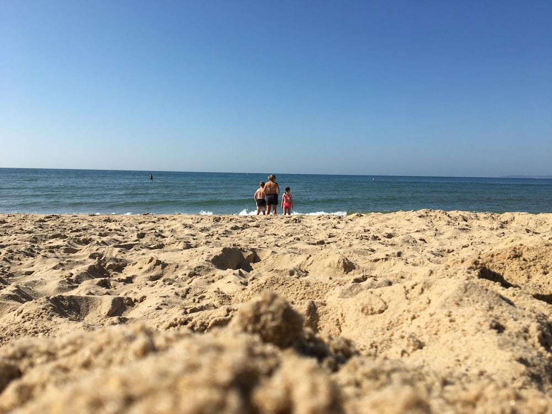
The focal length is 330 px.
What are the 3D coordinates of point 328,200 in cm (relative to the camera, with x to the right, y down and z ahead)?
(328, -43, 2083)

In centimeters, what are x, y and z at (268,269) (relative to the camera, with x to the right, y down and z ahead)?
(-10, 84, 448)

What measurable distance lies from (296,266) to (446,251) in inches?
90.7

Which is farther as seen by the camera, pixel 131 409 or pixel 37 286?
pixel 37 286

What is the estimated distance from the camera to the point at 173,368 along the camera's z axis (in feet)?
2.43

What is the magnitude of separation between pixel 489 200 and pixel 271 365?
81.8ft

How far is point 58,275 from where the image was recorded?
4.00 meters

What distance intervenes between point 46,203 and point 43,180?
22.9 metres

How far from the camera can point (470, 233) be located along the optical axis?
6.27m

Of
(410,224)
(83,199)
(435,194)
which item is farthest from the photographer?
(435,194)

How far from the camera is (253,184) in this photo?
44812 millimetres

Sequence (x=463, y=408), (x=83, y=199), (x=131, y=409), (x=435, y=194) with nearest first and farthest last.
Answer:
(x=131, y=409), (x=463, y=408), (x=83, y=199), (x=435, y=194)

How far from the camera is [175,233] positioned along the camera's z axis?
6.72 meters

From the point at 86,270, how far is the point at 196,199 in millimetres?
15831

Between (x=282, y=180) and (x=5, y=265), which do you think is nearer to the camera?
(x=5, y=265)

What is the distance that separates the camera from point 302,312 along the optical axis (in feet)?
7.79

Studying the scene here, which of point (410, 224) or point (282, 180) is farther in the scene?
point (282, 180)

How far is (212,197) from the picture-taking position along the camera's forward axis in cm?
2111

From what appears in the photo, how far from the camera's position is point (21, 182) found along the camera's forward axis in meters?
30.0

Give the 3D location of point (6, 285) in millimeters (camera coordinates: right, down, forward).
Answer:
(-3001, 869, 3684)

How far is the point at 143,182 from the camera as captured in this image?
36.9m

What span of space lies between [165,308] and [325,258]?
6.87 ft

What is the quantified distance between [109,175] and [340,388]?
2622 inches
